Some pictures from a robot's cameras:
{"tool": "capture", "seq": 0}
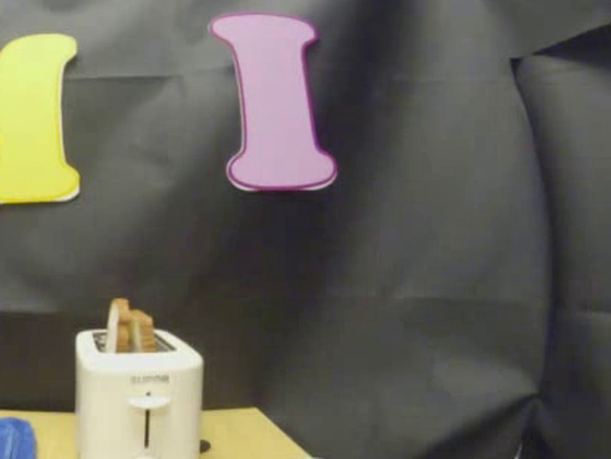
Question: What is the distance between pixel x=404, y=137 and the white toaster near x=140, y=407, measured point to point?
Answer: 515 millimetres.

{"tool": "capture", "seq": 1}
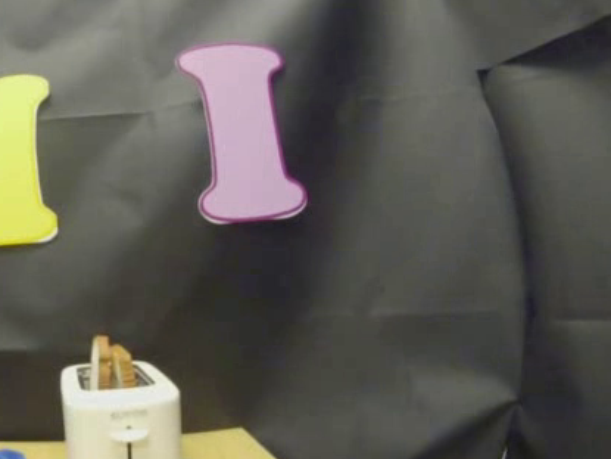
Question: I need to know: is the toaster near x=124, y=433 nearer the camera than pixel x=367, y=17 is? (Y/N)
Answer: Y.

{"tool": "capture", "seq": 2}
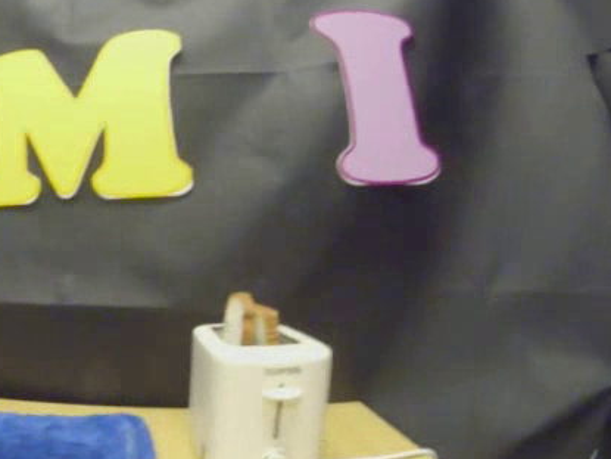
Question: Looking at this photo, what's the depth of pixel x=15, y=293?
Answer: 573 millimetres.

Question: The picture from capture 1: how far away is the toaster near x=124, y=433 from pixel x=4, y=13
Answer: 778 millimetres.

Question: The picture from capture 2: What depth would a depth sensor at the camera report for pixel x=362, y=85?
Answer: 648 millimetres.

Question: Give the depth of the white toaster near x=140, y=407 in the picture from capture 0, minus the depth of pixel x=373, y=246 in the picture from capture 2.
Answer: -284 millimetres.

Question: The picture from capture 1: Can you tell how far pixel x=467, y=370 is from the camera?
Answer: 634 millimetres.

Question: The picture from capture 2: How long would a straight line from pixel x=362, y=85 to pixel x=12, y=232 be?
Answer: 566 millimetres.

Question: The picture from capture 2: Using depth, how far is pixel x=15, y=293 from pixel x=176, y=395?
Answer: 292 millimetres.

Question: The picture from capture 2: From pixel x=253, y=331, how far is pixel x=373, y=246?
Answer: 232 millimetres.

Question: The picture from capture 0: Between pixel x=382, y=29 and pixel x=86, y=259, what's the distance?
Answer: 587 millimetres.

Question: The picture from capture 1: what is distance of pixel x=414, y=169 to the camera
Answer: 676 millimetres.

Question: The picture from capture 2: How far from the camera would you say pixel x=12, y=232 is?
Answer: 587 millimetres.

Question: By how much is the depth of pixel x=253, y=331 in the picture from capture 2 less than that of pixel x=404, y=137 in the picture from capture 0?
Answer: 151 millimetres.

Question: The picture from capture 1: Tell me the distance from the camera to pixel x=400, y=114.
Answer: 686 millimetres.

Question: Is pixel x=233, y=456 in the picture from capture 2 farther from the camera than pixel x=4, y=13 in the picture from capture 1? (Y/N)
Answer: N.

